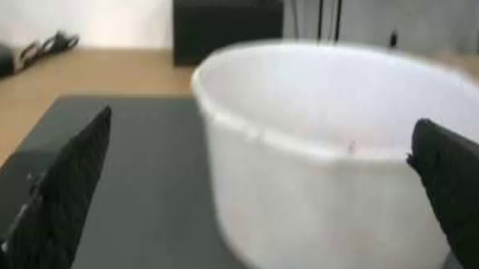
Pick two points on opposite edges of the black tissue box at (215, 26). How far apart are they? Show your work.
Actual size ≈ 19.2 cm
Edges: (173, 26), (282, 26)
Size in the image = 282 − 173 = 109 px
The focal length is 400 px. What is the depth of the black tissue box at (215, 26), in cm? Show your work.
Distance = focal length × actual size / size in the image = 400 × 19.2 / 109 = 70.5 cm
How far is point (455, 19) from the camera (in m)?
3.086
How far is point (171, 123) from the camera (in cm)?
50.0
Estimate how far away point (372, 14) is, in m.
3.023
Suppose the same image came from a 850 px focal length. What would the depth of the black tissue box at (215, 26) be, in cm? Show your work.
Distance = focal length × actual size / size in the image = 850 × 19.2 / 109 = 149.7 cm
